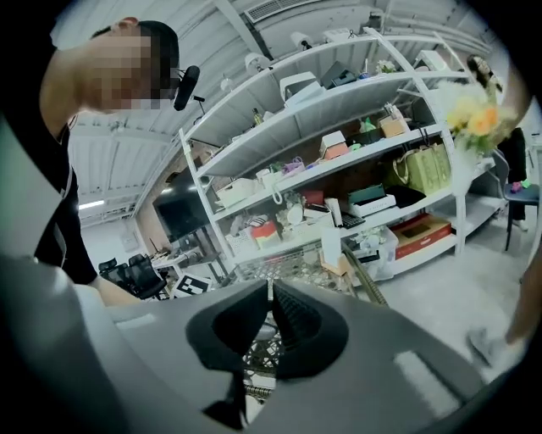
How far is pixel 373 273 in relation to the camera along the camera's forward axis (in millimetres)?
669

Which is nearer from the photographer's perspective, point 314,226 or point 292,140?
point 314,226

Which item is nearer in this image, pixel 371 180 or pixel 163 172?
pixel 371 180

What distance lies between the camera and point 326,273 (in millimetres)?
391

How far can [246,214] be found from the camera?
126.8 cm

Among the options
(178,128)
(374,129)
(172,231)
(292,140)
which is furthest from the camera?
(178,128)

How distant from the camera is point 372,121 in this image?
92.0 cm

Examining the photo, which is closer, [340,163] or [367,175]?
[340,163]

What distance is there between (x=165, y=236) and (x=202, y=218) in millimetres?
2196

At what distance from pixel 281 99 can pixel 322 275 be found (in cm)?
143.9

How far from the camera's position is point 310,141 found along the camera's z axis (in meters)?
1.185

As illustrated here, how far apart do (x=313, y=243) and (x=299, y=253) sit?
97 mm

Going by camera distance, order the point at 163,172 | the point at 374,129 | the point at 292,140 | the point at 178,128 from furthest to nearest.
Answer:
the point at 163,172 → the point at 178,128 → the point at 292,140 → the point at 374,129

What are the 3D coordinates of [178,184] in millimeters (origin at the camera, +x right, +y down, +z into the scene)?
(-1090, -388, 1279)

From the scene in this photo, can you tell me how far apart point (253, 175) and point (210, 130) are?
0.667 metres

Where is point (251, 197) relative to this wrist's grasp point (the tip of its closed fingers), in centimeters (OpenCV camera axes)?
(-13.7, -19.0, 77.3)

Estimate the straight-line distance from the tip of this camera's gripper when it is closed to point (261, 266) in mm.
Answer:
599

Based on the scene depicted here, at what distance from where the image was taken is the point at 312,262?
0.499 m

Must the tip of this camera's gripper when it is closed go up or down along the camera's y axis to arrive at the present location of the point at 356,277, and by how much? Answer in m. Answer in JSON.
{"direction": "down", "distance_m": 0.117}

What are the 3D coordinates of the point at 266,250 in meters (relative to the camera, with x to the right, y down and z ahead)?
(-0.042, 0.253, 0.964)

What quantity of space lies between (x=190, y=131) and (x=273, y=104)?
82.3 centimetres

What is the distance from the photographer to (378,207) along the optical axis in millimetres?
668

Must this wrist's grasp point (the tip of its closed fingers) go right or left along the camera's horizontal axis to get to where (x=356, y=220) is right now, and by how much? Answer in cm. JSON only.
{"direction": "right", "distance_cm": 53.1}

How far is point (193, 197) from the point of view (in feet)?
4.107

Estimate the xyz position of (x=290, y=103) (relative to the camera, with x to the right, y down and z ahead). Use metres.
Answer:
(0.117, -0.697, 0.630)

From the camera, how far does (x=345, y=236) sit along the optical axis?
72.4 centimetres

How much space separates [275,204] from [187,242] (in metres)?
1.798
